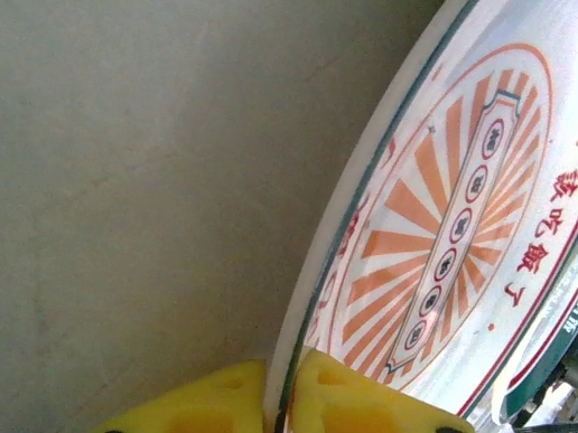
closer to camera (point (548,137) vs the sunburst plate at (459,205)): The sunburst plate at (459,205)
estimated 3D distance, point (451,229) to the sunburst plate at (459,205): 0.8 cm
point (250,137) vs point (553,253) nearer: Point (250,137)
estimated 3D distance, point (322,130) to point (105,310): 4.8 cm
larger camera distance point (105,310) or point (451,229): Point (451,229)
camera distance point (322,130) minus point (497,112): -3.4 cm
